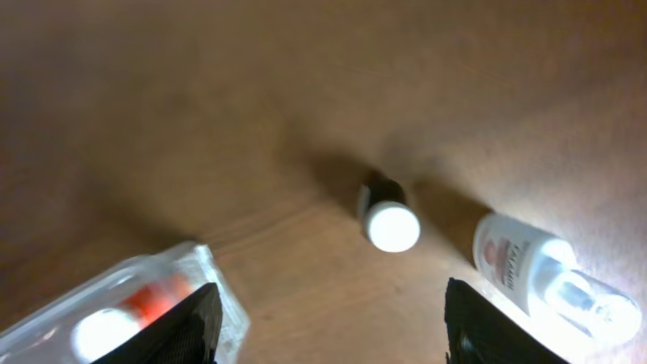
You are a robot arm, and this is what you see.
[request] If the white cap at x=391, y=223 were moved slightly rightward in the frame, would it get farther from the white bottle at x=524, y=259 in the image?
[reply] no
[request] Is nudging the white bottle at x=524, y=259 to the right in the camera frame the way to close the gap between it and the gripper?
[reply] no
